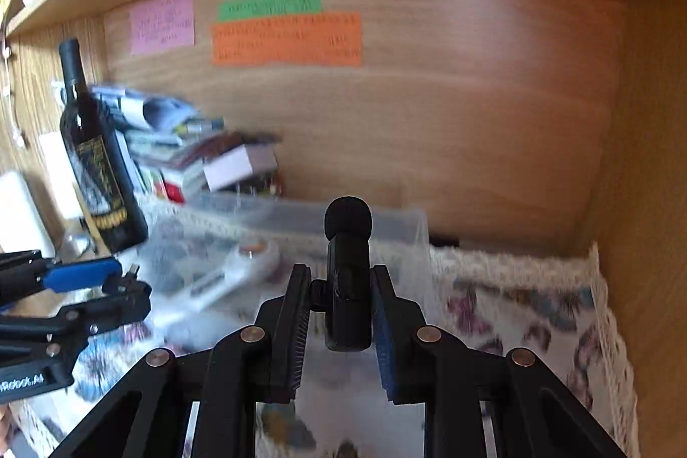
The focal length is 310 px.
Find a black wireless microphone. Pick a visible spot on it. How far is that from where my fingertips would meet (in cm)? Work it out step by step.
Where the fingertips would meet: pixel (340, 286), depth: about 12.9 cm
Black wireless microphone: pixel (348, 285), depth: about 10.5 cm
Forward = object depth - fingertip depth = 10.5 - 12.9 = -2.4 cm
Right of the fingertips: about 0.2 cm
Down from the fingertips: about -0.7 cm
Straight-line distance = sqrt(forward^2 + right^2 + down^2) = sqrt((-2.4)^2 + 0.2^2 + (-0.7)^2) = 2.5 cm
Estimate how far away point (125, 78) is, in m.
0.426
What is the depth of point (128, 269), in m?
0.310
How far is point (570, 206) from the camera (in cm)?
32.6
